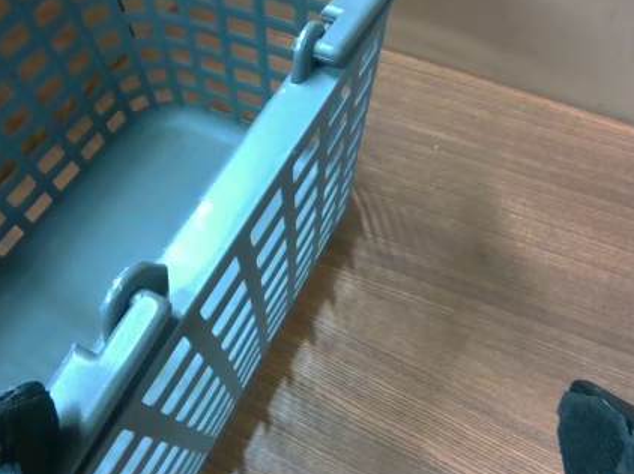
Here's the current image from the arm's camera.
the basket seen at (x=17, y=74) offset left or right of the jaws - Left: 21.6 centimetres
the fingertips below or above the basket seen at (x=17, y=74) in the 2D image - Below
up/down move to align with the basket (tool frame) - Up: 2.4 centimetres
